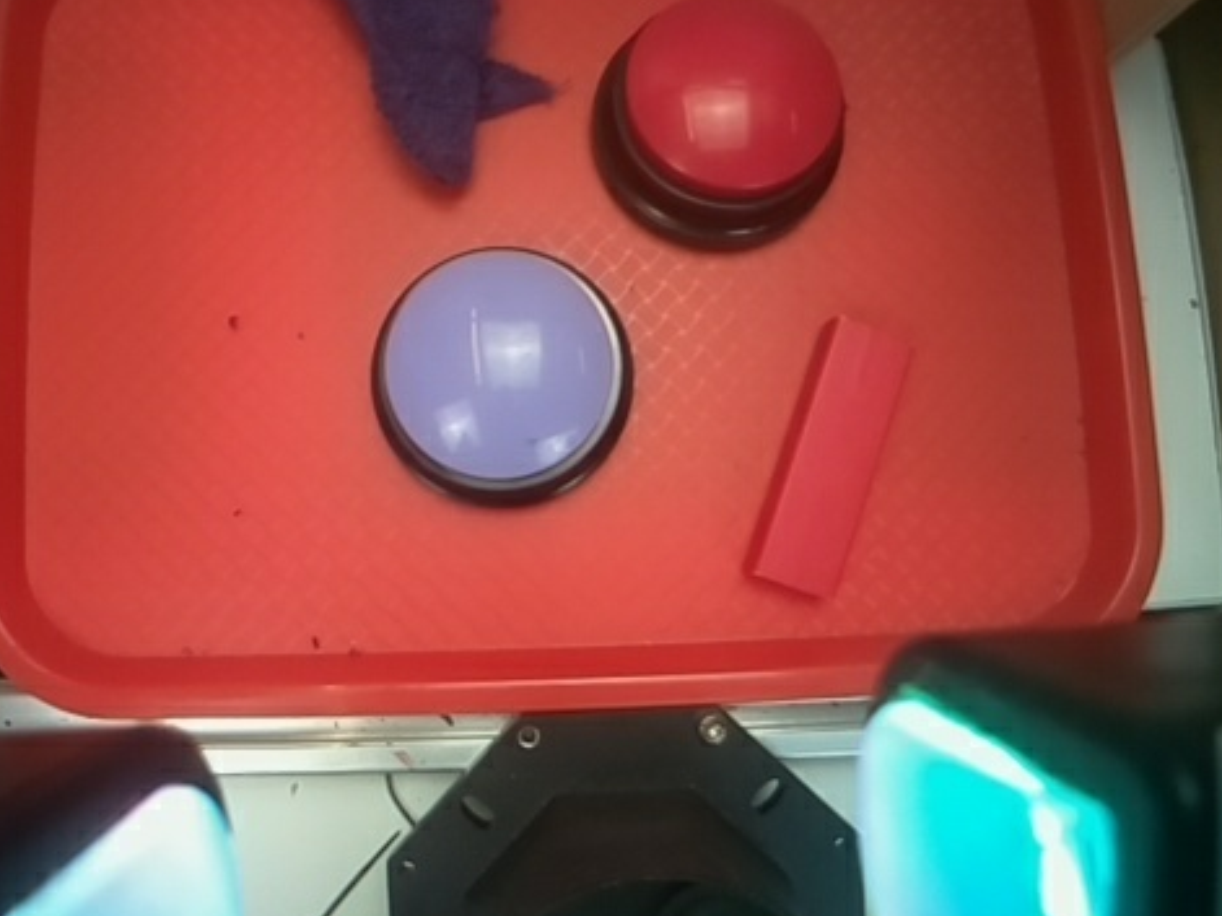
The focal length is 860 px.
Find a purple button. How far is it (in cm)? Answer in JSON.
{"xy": [507, 372], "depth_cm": 27.3}
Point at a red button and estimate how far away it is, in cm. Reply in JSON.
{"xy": [732, 94], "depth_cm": 26.6}
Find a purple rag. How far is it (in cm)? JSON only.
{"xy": [419, 16], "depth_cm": 28.9}
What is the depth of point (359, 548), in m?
0.292
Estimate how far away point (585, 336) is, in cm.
27.6
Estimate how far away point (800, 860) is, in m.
0.252
